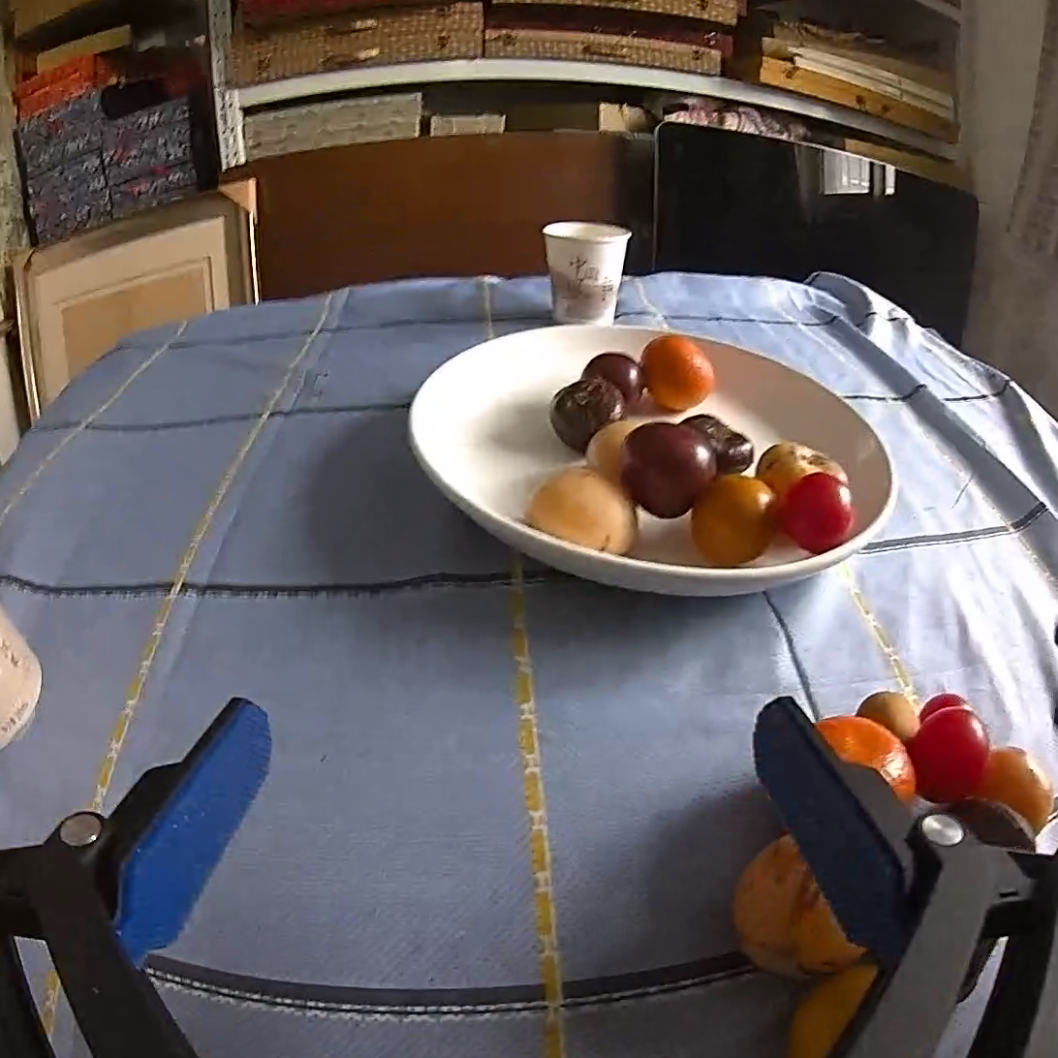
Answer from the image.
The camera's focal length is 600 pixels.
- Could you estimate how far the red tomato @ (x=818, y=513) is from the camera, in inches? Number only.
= 8.4
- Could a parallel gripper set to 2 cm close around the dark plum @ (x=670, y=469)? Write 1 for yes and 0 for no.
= 0
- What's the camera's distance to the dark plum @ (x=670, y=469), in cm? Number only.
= 23.0
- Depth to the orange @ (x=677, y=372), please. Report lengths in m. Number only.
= 0.331
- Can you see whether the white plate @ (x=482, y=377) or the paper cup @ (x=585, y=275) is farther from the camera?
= paper cup
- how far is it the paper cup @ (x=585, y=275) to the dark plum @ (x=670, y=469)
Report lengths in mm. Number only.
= 289
